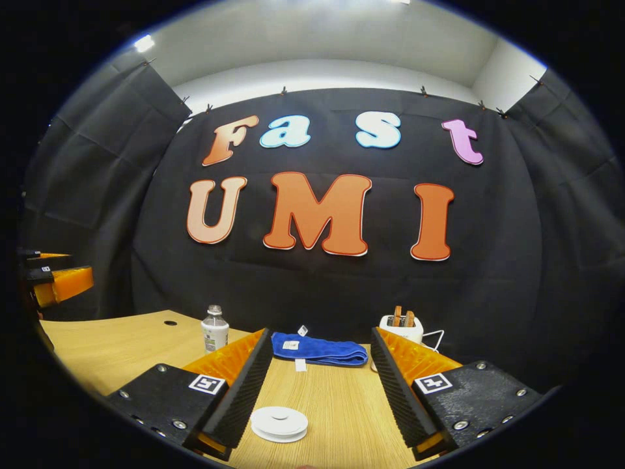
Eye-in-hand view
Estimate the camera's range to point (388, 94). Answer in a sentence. From the look of it, point (388, 94) is 77.1 cm from the camera.
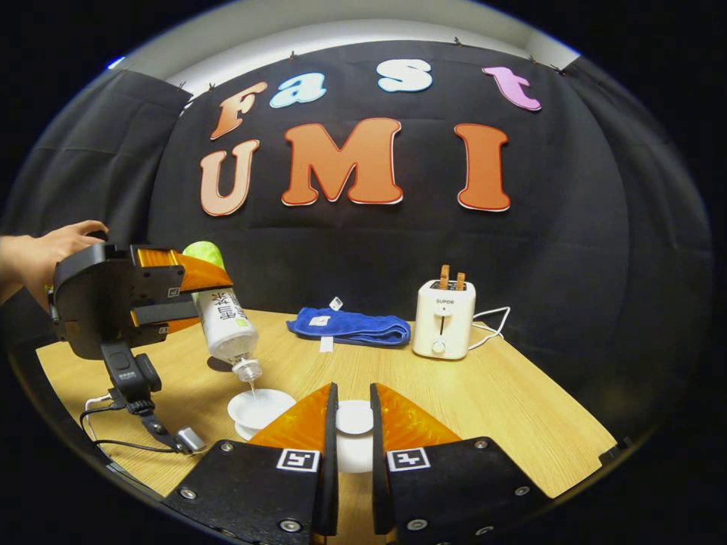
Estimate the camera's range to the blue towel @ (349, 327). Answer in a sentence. From the look of it, the blue towel @ (349, 327) is 58.1 cm from the camera.
